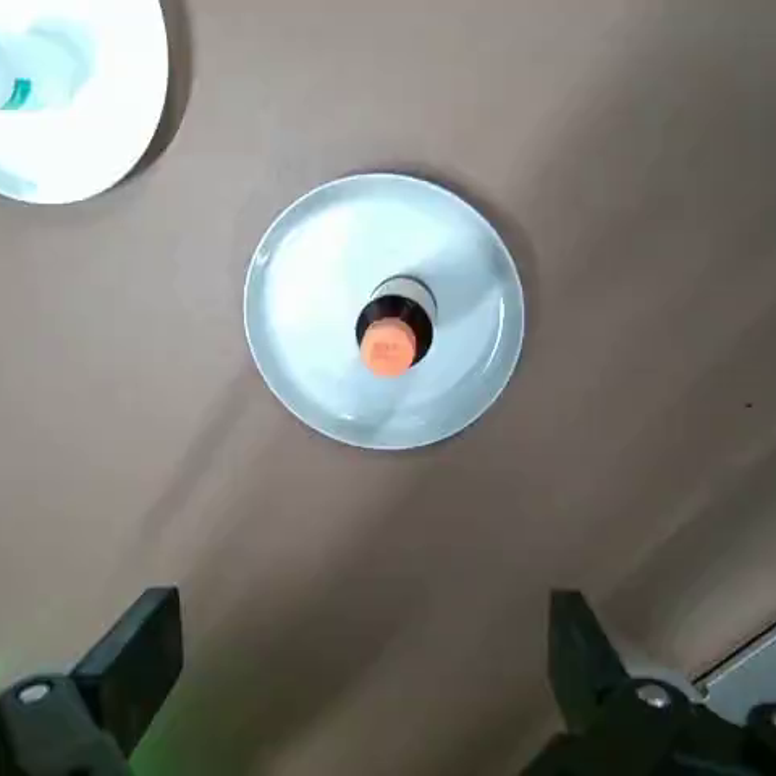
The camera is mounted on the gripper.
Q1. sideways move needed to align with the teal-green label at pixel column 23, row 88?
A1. 210 millimeters left.

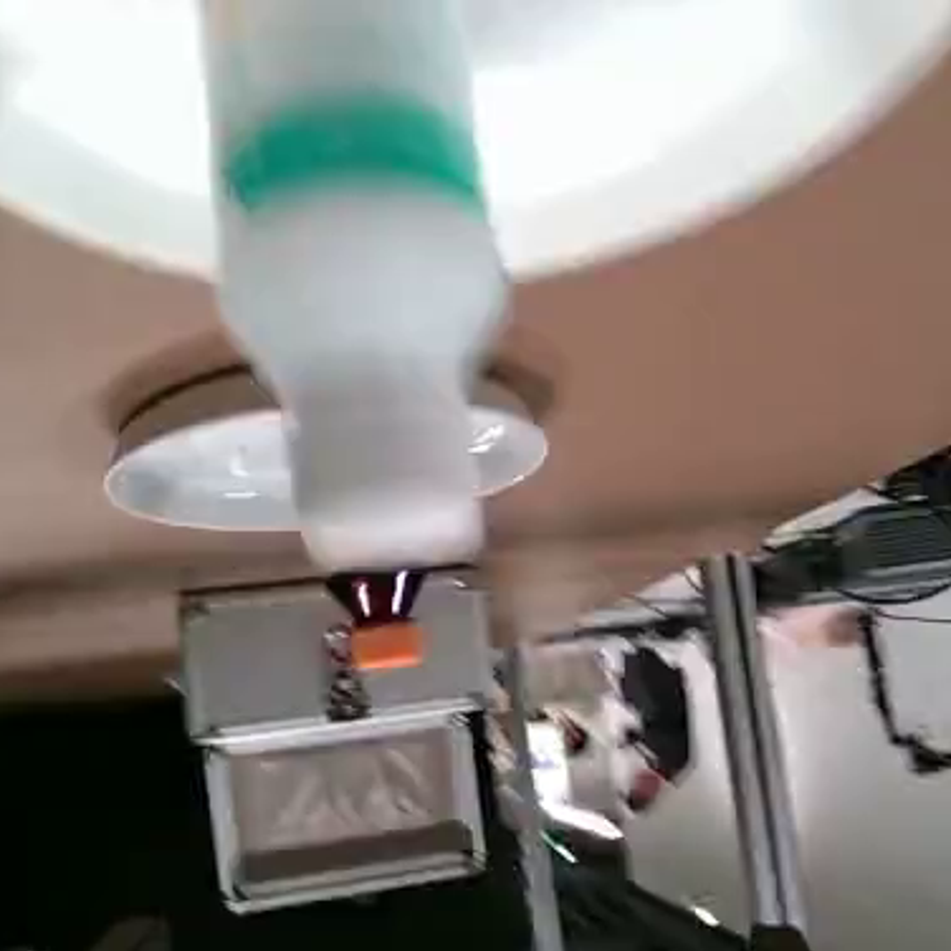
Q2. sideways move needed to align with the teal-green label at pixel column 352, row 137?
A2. 16 millimeters left.

